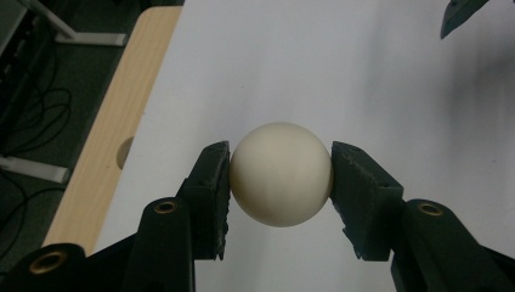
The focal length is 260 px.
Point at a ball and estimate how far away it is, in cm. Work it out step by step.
Pixel: (279, 174)
Edge pixels: (231, 175), (330, 175)
Span in the image = 330 - 231 = 99 px
Real span ≈ 3.2 cm
Distance = focal length · real span / span in the image = 260 · 3.2 / 99 = 8.4 cm
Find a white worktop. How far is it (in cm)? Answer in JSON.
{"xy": [340, 73], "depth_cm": 29.7}
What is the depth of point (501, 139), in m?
0.241
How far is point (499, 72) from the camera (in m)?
0.259
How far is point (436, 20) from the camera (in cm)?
29.1
